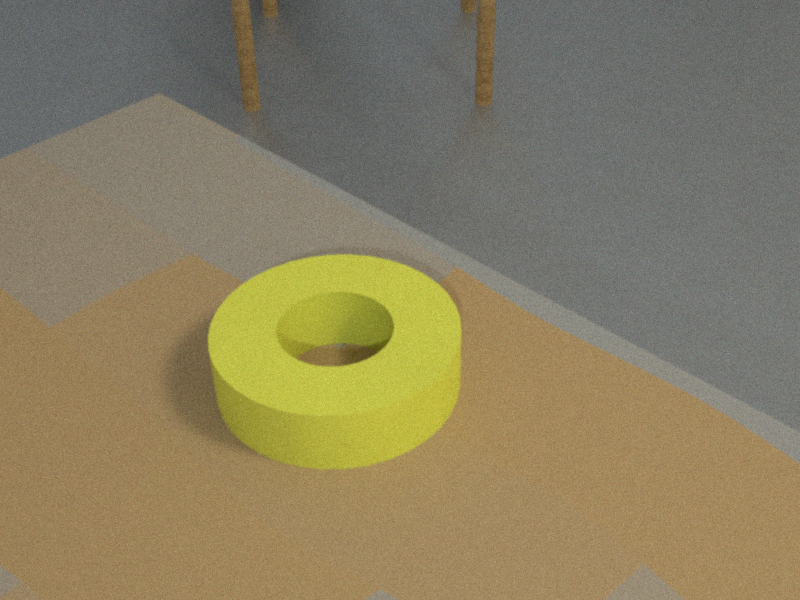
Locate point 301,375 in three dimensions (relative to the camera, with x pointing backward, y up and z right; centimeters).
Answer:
(-27.3, -1.9, -2.5)

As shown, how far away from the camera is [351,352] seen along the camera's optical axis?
1.015 feet

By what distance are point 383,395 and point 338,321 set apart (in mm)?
47

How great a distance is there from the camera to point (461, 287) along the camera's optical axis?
33.3cm

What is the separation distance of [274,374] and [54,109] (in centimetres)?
160.9

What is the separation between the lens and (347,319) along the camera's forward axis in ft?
1.007

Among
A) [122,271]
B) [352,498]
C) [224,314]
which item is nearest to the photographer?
[352,498]

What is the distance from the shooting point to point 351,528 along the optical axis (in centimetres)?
25.8

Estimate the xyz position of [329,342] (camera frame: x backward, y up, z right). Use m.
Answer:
(-0.312, -0.012, -0.021)

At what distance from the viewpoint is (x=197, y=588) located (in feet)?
0.803

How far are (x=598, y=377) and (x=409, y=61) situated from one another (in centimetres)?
163.4

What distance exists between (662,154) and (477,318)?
53.27 inches

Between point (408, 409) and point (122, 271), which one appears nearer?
point (408, 409)

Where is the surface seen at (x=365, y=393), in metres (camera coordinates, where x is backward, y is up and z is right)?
(-0.268, -0.024, -0.009)

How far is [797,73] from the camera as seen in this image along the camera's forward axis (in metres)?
1.807

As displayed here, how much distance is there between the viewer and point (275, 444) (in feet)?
0.893

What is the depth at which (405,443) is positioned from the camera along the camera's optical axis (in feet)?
0.903

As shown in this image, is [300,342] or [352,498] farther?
[300,342]

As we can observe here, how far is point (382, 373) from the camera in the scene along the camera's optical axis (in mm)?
273

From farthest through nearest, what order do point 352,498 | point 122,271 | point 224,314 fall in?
point 122,271, point 224,314, point 352,498

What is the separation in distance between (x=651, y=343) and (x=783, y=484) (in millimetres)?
1011

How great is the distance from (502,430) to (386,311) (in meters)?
0.046
